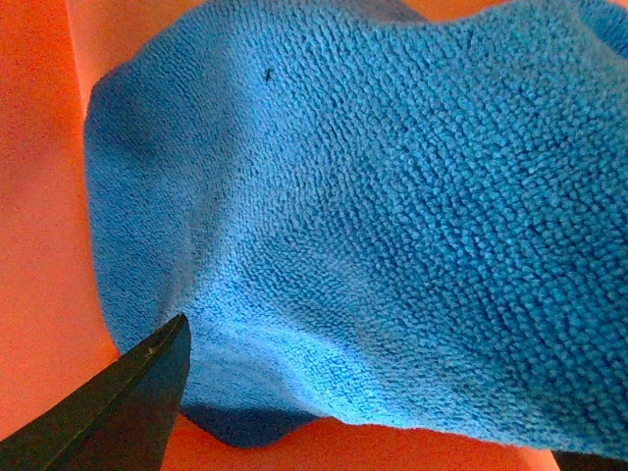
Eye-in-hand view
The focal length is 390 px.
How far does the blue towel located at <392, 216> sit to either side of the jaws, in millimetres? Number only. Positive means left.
-7

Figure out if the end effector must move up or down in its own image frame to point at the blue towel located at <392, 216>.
up

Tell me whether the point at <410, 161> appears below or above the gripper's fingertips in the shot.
above

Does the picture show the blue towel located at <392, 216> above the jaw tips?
yes

